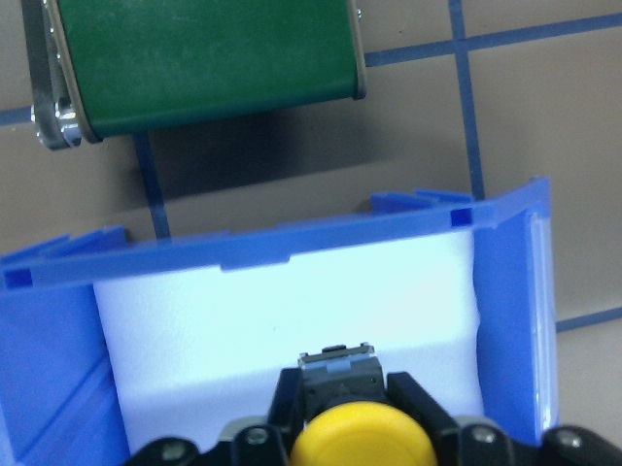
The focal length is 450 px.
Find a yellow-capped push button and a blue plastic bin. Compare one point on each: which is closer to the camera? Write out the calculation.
Yellow-capped push button: at (362, 432), depth ≈ 11.6 cm
Blue plastic bin: at (59, 405), depth ≈ 23.9 cm
Comparison: 11.6 < 23.9
Closer to the camera: yellow-capped push button
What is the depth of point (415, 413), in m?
0.13
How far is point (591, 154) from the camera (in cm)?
35.5
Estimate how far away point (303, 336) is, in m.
0.32
